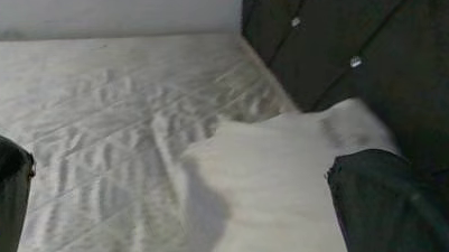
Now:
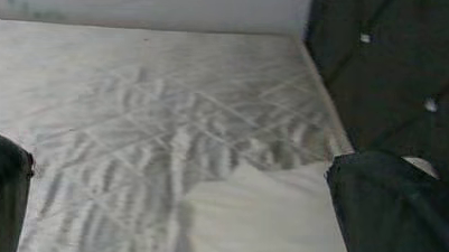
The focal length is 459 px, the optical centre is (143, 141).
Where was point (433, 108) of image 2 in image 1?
[356, 63]
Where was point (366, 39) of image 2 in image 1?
[296, 23]
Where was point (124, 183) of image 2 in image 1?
[122, 159]
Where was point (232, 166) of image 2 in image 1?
[207, 135]
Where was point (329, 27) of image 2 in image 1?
[262, 18]
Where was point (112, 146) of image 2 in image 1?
[102, 133]
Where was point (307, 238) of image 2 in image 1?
[291, 154]
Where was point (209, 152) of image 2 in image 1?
[186, 128]
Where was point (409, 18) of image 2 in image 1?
out of view
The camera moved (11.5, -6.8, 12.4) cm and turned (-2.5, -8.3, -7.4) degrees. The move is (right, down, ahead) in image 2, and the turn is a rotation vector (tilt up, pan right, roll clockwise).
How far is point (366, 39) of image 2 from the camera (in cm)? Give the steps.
Match in image 1: (296, 23)
Lens distortion: small
With the camera's turn undone = (296, 23) rotated by (2.5, 8.3, 7.4) degrees = (393, 20)
Disparity in x = 393 - 366 = 27 px
Pixels from centre = 393 - 143 = 250 px
Depth = (focal length * move right - pixels from centre * move ahead) / disparity = (459 * 11.5 - 250 * 12.4) / 27 = (5278.5 - 3100) / 27 = 2178.5 / 27 = 80.7 cm
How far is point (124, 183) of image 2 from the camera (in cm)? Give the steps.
Match in image 1: (122, 159)
Lens distortion: small
With the camera's turn undone = (122, 159) rotated by (2.5, 8.3, 7.4) degrees = (188, 140)
Disparity in x = 188 - 124 = 64 px
Pixels from centre = 188 - 143 = 45 px
Depth = (focal length * move right - pixels from centre * move ahead) / disparity = (459 * 11.5 - 45 * 12.4) / 64 = (5278.5 - 558) / 64 = 4720.5 / 64 = 73.8 cm
